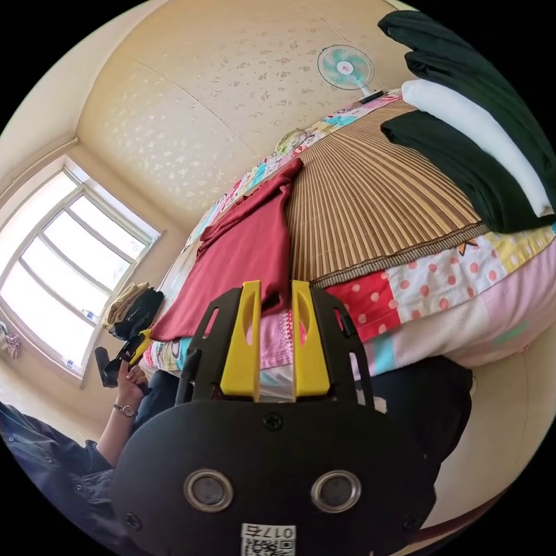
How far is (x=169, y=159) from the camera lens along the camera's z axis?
61.64 inches

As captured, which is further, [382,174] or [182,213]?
[182,213]

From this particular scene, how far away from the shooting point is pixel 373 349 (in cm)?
13.9

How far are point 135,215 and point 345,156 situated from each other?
2544mm

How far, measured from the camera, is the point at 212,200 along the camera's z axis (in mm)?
2023

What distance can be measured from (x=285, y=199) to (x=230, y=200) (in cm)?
108.4

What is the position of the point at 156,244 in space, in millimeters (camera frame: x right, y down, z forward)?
(-1576, -460, 1928)

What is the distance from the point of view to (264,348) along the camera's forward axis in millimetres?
219

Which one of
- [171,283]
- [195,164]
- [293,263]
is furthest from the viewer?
[195,164]

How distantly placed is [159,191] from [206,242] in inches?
79.76

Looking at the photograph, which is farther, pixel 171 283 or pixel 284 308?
pixel 171 283

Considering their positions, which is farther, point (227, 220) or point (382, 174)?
point (227, 220)

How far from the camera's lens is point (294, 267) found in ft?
0.853

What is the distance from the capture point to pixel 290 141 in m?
1.091

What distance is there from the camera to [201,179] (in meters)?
1.795

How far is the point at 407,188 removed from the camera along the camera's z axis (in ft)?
0.678

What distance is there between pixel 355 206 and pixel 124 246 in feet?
8.933

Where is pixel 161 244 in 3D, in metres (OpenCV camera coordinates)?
(-1.530, -0.464, 1.980)

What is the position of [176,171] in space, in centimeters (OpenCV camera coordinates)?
(-122.3, -132.5, 169.5)

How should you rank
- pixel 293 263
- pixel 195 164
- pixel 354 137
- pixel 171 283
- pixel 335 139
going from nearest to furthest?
pixel 293 263, pixel 354 137, pixel 335 139, pixel 171 283, pixel 195 164

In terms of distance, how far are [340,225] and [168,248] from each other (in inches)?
93.37

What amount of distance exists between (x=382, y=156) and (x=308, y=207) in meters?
0.223

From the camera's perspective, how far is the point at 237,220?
0.650 m
